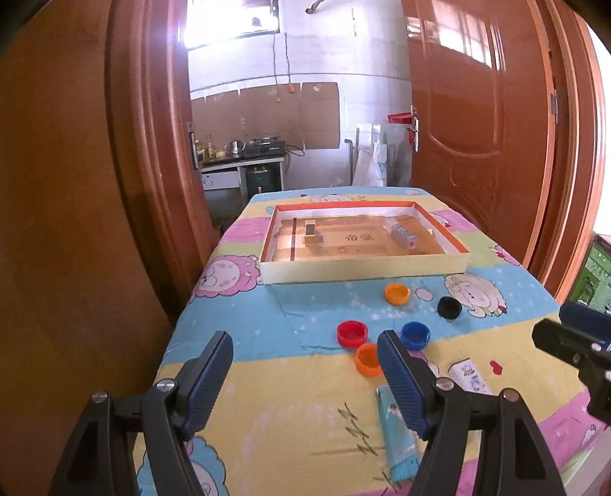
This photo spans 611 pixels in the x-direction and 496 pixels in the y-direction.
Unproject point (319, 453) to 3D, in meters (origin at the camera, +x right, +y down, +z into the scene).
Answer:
(0.010, 0.143, 0.130)

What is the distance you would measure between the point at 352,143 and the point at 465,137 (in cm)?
156.4

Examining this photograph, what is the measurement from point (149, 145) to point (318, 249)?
29.1cm

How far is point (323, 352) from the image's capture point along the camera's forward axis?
0.217 m

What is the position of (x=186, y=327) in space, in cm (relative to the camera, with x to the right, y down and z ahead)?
(-13.5, 8.8, 24.9)

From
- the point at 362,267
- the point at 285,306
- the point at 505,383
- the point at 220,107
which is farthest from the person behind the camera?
the point at 220,107

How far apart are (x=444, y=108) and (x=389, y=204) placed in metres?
0.708

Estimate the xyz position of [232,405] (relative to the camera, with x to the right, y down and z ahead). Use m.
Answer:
(-0.060, 0.127, 0.168)

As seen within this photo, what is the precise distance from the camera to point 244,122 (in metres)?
2.057

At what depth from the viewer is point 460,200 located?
32.76 inches

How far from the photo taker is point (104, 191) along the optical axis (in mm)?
172

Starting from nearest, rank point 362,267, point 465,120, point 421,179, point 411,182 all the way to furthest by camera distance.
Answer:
point 362,267 < point 465,120 < point 421,179 < point 411,182

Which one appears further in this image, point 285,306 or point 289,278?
point 289,278

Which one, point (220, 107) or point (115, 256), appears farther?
point (220, 107)

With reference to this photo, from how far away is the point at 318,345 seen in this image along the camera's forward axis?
0.224 meters

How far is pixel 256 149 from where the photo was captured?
1715mm

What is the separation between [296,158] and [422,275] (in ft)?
6.814

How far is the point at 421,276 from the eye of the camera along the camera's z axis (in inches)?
12.31

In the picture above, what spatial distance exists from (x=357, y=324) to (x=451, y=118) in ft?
3.174

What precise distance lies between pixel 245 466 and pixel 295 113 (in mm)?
2377

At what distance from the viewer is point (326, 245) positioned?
39.9 centimetres

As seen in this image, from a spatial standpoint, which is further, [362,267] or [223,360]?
[362,267]

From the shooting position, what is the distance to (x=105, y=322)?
0.160m
